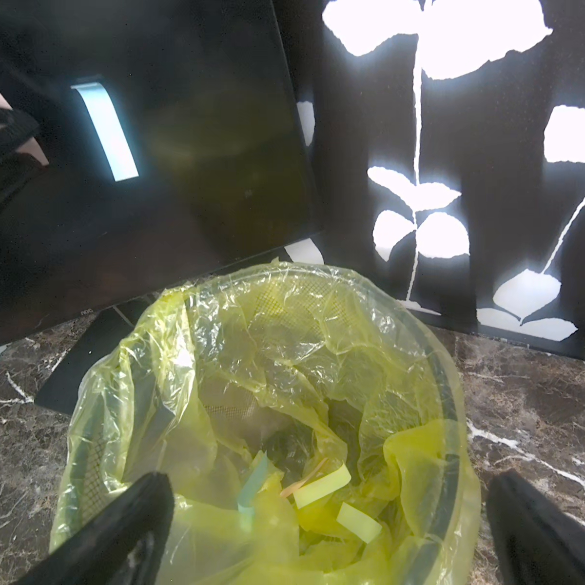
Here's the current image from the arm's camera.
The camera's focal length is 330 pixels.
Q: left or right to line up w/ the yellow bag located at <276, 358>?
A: left
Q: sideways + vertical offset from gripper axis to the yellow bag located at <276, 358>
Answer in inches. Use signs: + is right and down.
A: -2.1, 4.5
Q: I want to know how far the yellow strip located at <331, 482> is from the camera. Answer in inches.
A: 14.8
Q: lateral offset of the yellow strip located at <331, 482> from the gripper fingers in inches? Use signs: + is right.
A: 0.2
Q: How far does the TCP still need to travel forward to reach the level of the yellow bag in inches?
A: 8.5
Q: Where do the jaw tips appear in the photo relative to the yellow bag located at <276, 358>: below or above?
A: below
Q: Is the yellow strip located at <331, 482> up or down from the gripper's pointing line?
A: down
